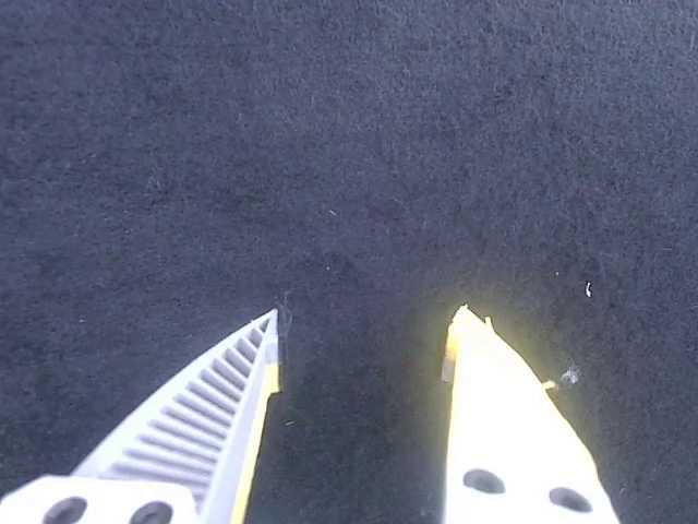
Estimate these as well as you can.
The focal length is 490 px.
**Is it more than 28 cm from the camera to point (217, 86)? Return a boolean.**
False

**I'm checking: point (553, 189) further than 40 cm from the camera? Return a boolean.**
False

**Between point (684, 340) and point (467, 268), which is at greater depth?**
Point (684, 340)

**depth check: point (510, 90) vs point (231, 202), which is farther**
Point (510, 90)

**Estimate the distance that separates point (231, 202) and point (217, 86). Measure in centimeters.**
3.5 cm

